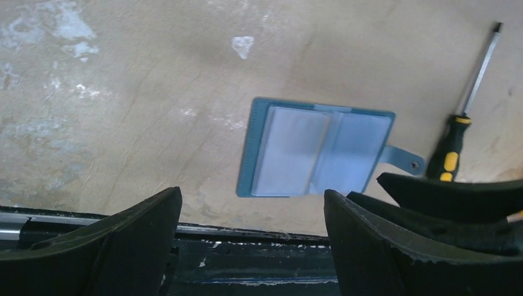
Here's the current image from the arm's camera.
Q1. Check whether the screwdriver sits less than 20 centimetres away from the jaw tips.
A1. No.

